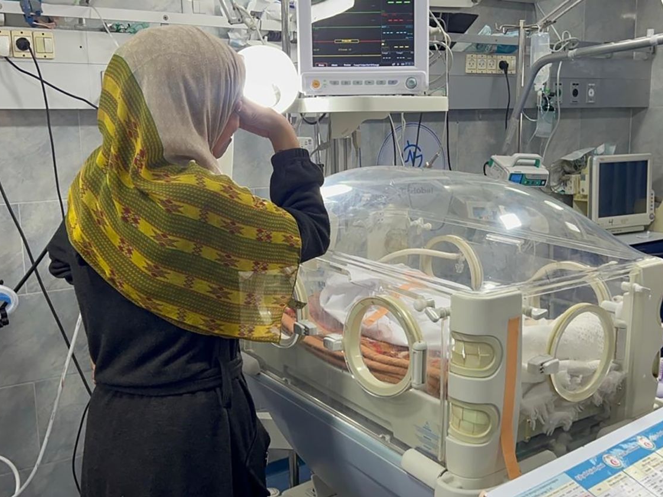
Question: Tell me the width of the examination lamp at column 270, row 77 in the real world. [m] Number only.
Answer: 0.18

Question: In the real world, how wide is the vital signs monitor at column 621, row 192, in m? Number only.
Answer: 0.30

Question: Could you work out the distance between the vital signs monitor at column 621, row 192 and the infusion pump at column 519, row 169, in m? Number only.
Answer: 0.70

